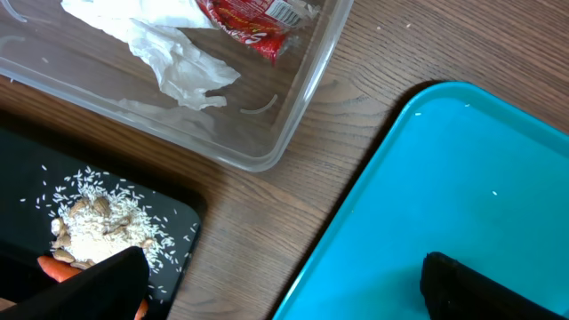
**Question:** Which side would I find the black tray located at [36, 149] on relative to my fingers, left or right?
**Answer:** left

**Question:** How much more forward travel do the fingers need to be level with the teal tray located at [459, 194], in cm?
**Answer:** 17.6 centimeters

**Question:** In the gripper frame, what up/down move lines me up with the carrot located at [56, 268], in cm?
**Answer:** 17.7 centimeters down

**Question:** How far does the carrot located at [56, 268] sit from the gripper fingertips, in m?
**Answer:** 0.351 meters

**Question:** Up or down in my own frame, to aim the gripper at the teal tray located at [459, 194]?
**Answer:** down

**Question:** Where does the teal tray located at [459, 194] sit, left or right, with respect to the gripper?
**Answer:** right

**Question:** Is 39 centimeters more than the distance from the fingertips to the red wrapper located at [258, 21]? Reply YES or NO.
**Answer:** YES

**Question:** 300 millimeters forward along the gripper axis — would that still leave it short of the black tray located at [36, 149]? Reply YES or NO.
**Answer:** NO

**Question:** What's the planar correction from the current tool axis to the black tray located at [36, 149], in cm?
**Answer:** 25.7 centimeters left and 4.8 centimeters down

